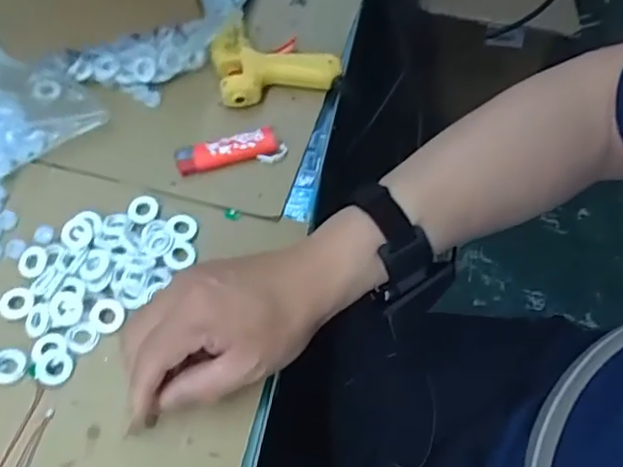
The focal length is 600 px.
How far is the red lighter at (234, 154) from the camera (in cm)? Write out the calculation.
Opposite edges: (176, 165), (278, 139)
Physical span ≈ 8.6 cm
Span in the image = √((278 − 176)² + (165 − 139)²) = 105 px
Depth = focal length × physical span / span in the image = 600 × 8.6 / 105 = 49.1 cm
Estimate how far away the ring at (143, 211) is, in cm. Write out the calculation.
Opposite edges: (127, 210), (158, 210)
Physical span ≈ 2.5 cm
Span in the image = 158 − 127 = 31 px
Depth = focal length × physical span / span in the image = 600 × 2.5 / 31 = 48.4 cm
